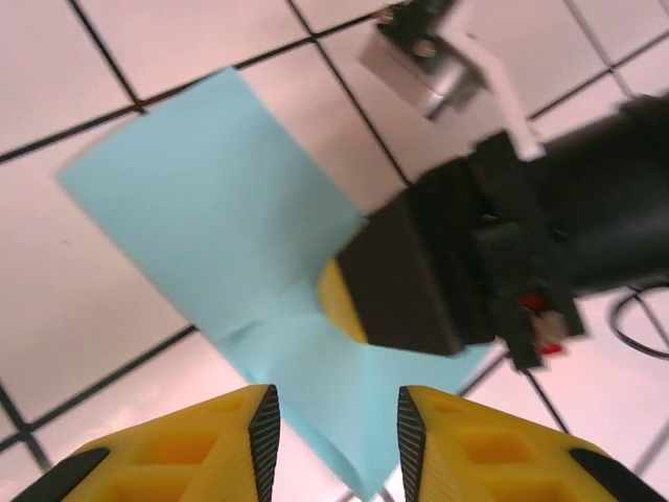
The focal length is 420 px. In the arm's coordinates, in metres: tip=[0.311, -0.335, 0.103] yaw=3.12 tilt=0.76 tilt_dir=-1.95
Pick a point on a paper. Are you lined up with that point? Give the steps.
Paper: pixel (207, 194)
Where the gripper would land, going straight down: (267, 380)
Offset right in the image ≈ -0.032 m
Offset up in the image ≈ 0.083 m
Image right, in the arm's axes = (cos(yaw), sin(yaw)) = (cos(3.12), sin(3.12)) = (-1.000, 0.022)
Image up, in the arm's axes = (-sin(yaw), cos(yaw)) = (-0.022, -1.000)
Move = offset right * image right + offset up * image up = -0.032 * (-1.000, 0.022) + 0.083 * (-0.022, -1.000) = (0.030, -0.084) m
New position = tip + move = (0.311, -0.335) + (0.030, -0.084) = (0.341, -0.419) m
Distance to move = sqrt(0.030^2 + (-0.084)^2) = 0.089 m
Lined up (within 0.02 m)? 0.089 >= 0.02, so no
